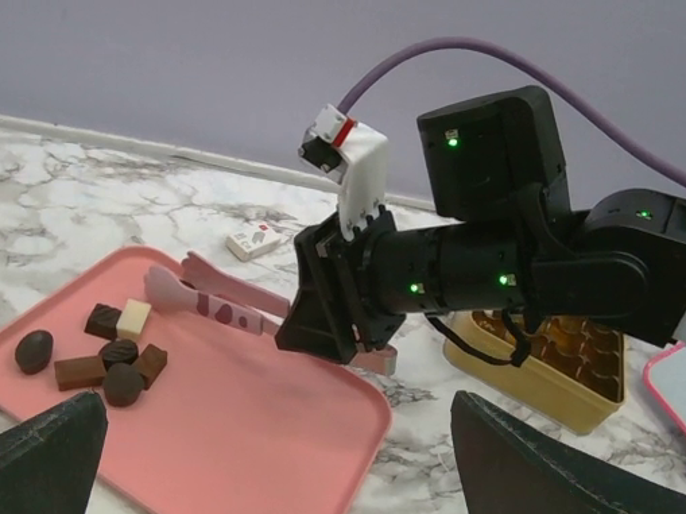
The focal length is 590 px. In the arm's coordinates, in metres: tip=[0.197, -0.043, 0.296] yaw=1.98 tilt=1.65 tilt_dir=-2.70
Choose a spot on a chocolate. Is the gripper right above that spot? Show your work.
Chocolate: pixel (35, 347)
Where the gripper would land: below the image
Error right in the image ≈ -0.126 m
Error up in the image ≈ 0.216 m
Image right, in the arm's axes = (cos(yaw), sin(yaw)) = (cos(1.98), sin(1.98)) = (-0.398, 0.917)
Image up, in the arm's axes = (-sin(yaw), cos(yaw)) = (-0.917, -0.398)
Move = error right × image right + error up × image up = -0.126 × (-0.398, 0.917) + 0.216 × (-0.917, -0.398) = (-0.148, -0.202) m
Goal = tip + move = (0.197, -0.043) + (-0.148, -0.202) = (0.049, -0.245) m
Distance to move = √((-0.148)² + (-0.202)²) = 0.250 m
Lined up (within 0.02 m)? 0.250 ≥ 0.02, so no
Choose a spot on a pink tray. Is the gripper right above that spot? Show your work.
Pink tray: pixel (241, 448)
Where the gripper would land: below the image
Error right in the image ≈ 0.047 m
Error up in the image ≈ 0.174 m
Image right, in the arm's axes = (cos(yaw), sin(yaw)) = (cos(1.98), sin(1.98)) = (-0.398, 0.917)
Image up, in the arm's axes = (-sin(yaw), cos(yaw)) = (-0.917, -0.398)
Move = error right × image right + error up × image up = 0.047 × (-0.398, 0.917) + 0.174 × (-0.917, -0.398) = (-0.178, -0.026) m
Goal = tip + move = (0.197, -0.043) + (-0.178, -0.026) = (0.019, -0.069) m
Distance to move = √((-0.178)² + (-0.026)²) = 0.180 m
Lined up (within 0.02 m)? 0.180 ≥ 0.02, so no
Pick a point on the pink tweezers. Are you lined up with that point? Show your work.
Pink tweezers: pixel (217, 296)
Where the gripper would land: below the image
Error right in the image ≈ 0.005 m
Error up in the image ≈ 0.304 m
Image right, in the arm's axes = (cos(yaw), sin(yaw)) = (cos(1.98), sin(1.98)) = (-0.398, 0.917)
Image up, in the arm's axes = (-sin(yaw), cos(yaw)) = (-0.917, -0.398)
Move = error right × image right + error up × image up = 0.005 × (-0.398, 0.917) + 0.304 × (-0.917, -0.398) = (-0.281, -0.116) m
Goal = tip + move = (0.197, -0.043) + (-0.281, -0.116) = (-0.084, -0.159) m
Distance to move = √((-0.281)² + (-0.116)²) = 0.304 m
Lined up (within 0.02 m)? 0.304 ≥ 0.02, so no
